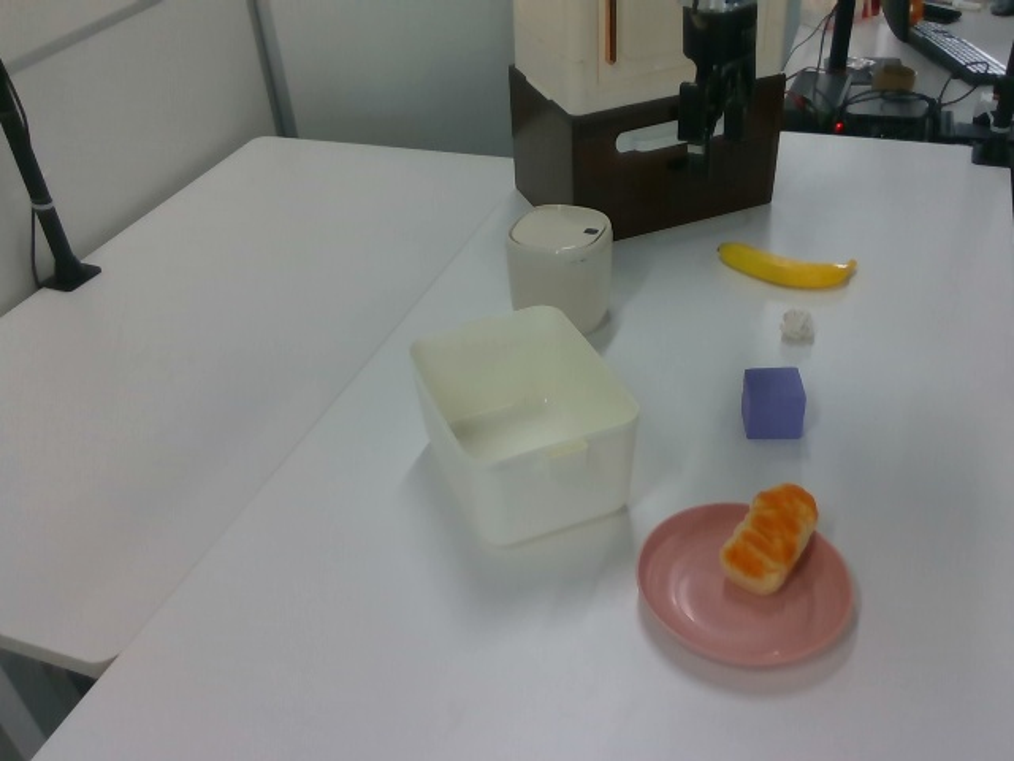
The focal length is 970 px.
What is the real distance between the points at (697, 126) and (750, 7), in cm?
13.0
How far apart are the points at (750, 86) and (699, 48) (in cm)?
12.5
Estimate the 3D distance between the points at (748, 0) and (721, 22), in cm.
3.2
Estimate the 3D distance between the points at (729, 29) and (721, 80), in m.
0.060
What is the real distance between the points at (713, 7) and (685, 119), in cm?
11.3
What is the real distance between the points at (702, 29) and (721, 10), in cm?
2.6
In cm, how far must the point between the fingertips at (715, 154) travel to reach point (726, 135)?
4.4
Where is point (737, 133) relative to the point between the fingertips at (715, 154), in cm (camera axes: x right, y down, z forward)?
2.9, -2.8, 1.8
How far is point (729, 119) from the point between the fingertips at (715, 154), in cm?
4.9
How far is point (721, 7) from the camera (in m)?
0.946
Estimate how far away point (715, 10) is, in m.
0.961
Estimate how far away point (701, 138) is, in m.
1.005
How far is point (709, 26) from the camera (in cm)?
98.1
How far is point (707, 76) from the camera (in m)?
0.998
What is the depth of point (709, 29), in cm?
97.1
